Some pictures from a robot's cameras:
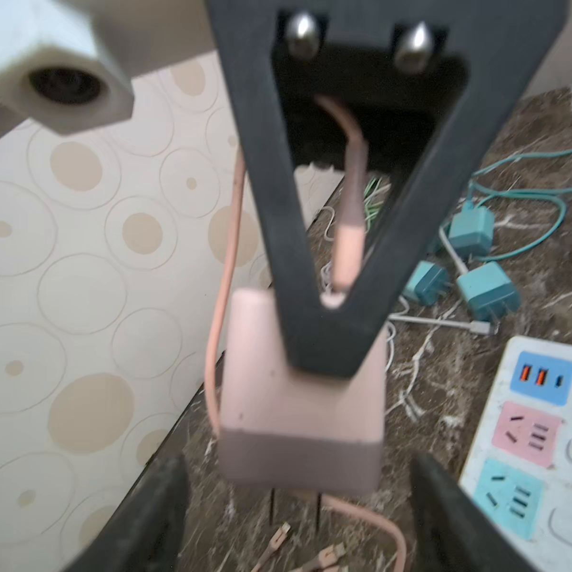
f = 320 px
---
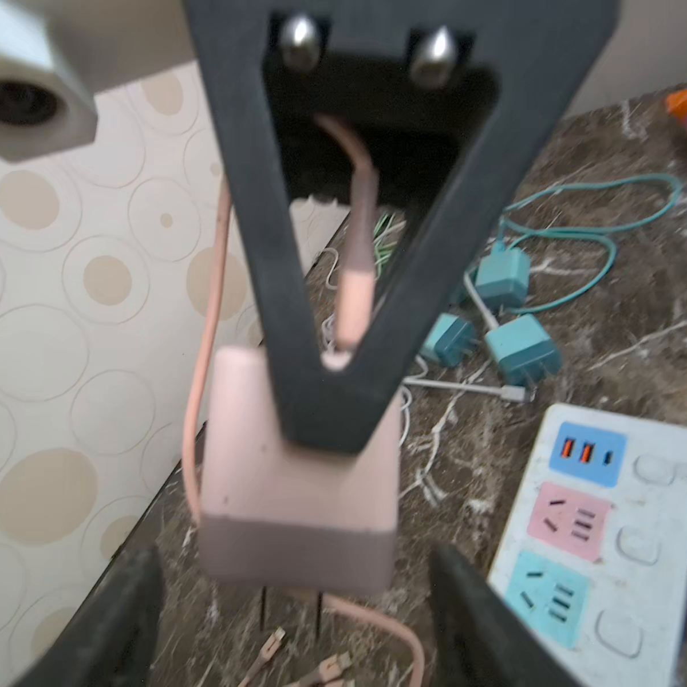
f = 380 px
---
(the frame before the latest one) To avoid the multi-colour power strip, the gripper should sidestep left.
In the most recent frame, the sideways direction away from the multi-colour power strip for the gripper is left.
